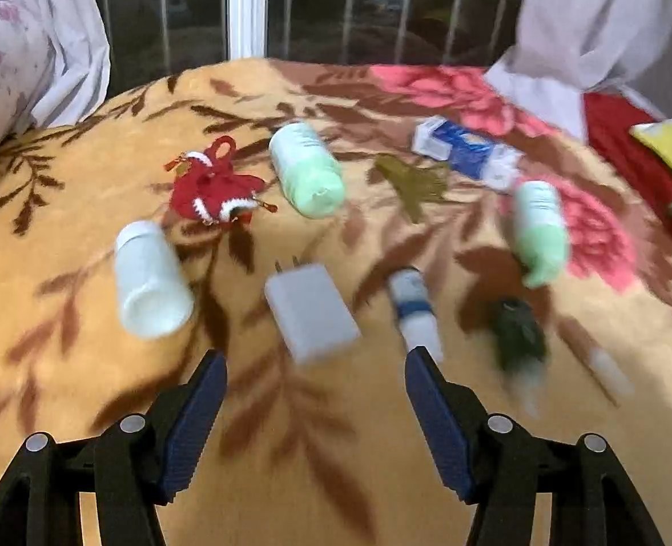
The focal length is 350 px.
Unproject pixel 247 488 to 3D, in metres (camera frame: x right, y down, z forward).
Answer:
(-0.040, 0.101, 0.139)

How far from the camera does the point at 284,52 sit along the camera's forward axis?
54.8 cm

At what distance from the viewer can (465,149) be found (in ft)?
1.073

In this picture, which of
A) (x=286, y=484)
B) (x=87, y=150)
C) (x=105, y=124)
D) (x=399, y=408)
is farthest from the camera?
(x=105, y=124)

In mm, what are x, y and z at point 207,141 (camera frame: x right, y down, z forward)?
(-130, -134, 325)

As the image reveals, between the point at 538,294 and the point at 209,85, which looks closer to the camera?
the point at 538,294

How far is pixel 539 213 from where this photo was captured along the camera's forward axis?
0.252 m

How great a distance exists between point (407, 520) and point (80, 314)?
8.64 inches

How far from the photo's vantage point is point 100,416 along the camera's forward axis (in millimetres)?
147

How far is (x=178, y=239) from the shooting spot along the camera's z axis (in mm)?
233

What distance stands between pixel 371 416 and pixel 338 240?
12.8cm

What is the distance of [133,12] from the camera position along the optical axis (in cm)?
40.5

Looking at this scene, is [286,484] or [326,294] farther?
[326,294]

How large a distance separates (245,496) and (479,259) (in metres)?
0.234

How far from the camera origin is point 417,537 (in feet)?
0.397

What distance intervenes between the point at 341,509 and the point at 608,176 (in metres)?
0.567

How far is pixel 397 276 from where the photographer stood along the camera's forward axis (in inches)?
8.67

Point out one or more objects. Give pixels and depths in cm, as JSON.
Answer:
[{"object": "white bottle", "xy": [150, 288], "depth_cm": 16.0}]
